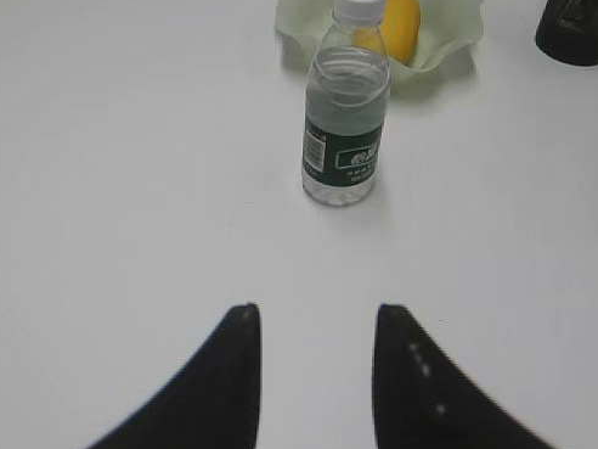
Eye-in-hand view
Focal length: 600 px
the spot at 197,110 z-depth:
54 centimeters
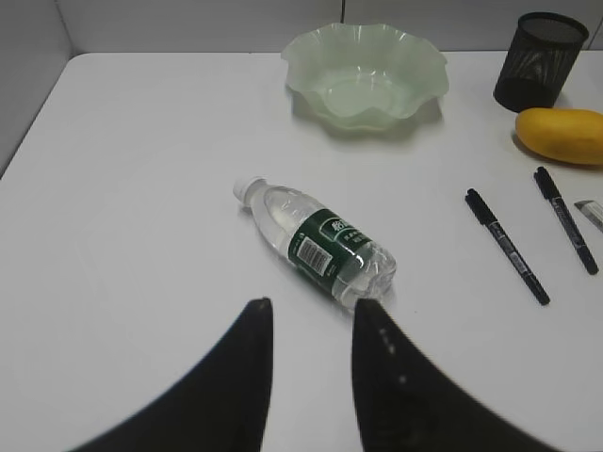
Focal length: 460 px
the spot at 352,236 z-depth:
39 centimeters
